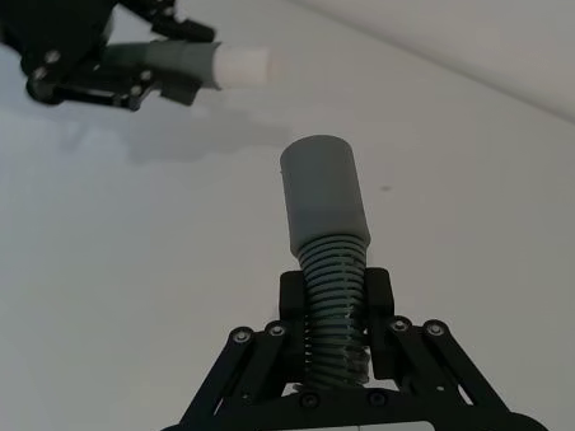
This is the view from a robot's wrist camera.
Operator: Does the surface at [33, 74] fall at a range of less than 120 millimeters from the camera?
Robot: no
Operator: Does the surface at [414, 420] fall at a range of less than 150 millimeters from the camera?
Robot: yes
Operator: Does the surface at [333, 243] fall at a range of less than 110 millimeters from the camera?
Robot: no
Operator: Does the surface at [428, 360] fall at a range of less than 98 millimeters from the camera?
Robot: no
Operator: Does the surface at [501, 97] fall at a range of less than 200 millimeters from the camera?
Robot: no
